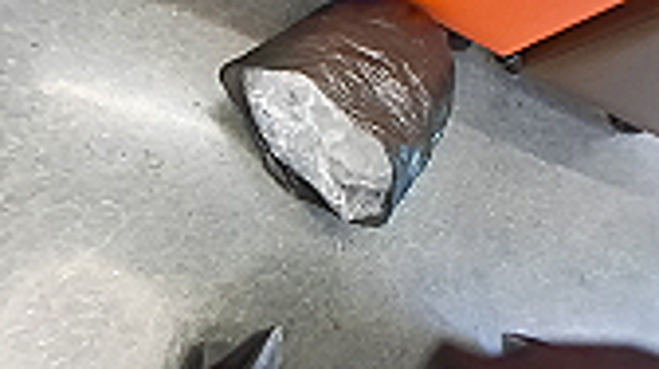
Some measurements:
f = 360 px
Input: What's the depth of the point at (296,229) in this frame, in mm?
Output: 599
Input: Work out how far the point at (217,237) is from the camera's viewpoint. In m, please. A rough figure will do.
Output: 0.55
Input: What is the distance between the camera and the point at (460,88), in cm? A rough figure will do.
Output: 80
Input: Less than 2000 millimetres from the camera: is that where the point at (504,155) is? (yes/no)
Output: yes
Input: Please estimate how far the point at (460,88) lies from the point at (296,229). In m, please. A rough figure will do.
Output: 0.50
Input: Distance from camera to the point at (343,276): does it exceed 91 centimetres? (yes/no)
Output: no
